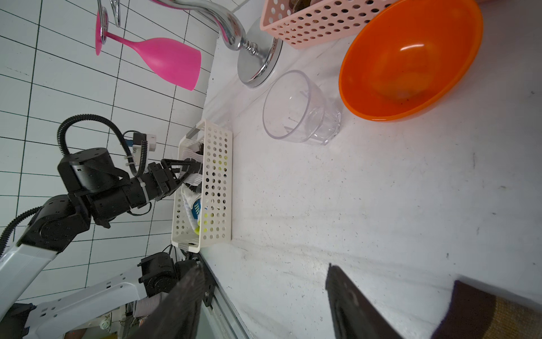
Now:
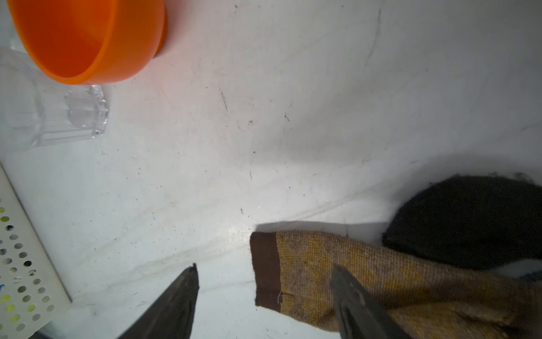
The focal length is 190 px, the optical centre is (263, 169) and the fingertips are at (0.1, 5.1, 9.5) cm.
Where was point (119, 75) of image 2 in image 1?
[395, 122]
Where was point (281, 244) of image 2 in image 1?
[502, 309]
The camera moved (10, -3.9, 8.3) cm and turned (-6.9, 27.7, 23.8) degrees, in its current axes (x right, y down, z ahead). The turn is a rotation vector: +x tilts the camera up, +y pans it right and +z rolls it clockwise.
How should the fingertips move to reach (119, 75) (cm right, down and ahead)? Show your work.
Same point in image 1: (395, 122)
Lens distortion: small
Corrected for the turn = (395, 122) rotated by (6.9, -27.7, -23.8) degrees = (262, 80)
Disparity in x = 262 − 119 = 143 px
Pixels from centre = 262 − 263 = -1 px
Depth = (focal length × move right − pixels from centre × move ahead) / disparity = (190 × 10 − (-1) × 8.3) / 143 = (1900 − (-8.3)) / 143 = 1908.3 / 143 = 13.3 cm
Right of the camera ≈ -10.1 cm
Down from the camera ≈ -6.2 cm
Offset = (right, down, depth) − fingertips = (-10.1, -6.2, 13.3) − (0.1, 5.1, 9.5) = (-10.2, -11.3, 3.8) cm
If I closed now, would that point be between the fingertips? no
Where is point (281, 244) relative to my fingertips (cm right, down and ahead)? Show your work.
Same point in image 1: (502, 309)
Lens distortion: small
Corrected for the turn = (502, 309) rotated by (6.9, -27.7, -23.8) degrees = (360, 185)
Disparity in x = 360 − 281 = 79 px
Pixels from centre = 360 − 263 = 97 px
Depth = (focal length × move right − pixels from centre × move ahead) / disparity = (190 × 10 − 97 × 8.3) / 79 = (1900 − 805.1) / 79 = 1094.9 / 79 = 13.9 cm
Right of the camera ≈ 1.3 cm
Down from the camera ≈ 5.1 cm
Offset = (right, down, depth) − fingertips = (1.3, 5.1, 13.9) − (0.1, 5.1, 9.5) = (1.2, 0.0, 4.4) cm
If I closed now, would that point be between the fingertips? no
